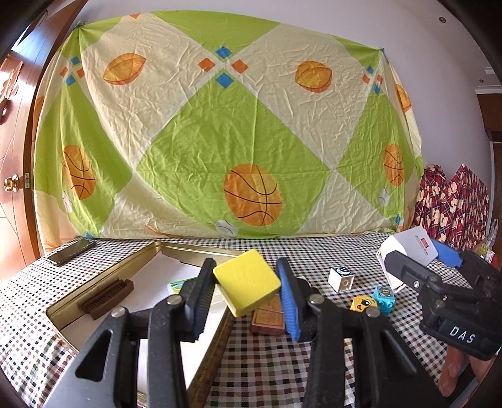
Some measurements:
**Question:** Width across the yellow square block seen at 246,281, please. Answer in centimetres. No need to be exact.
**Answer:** It measures about 3 cm.

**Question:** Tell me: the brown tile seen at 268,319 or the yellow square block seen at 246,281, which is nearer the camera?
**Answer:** That's the yellow square block.

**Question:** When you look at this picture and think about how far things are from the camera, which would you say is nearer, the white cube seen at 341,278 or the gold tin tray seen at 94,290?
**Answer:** Pretty sure it's the gold tin tray.

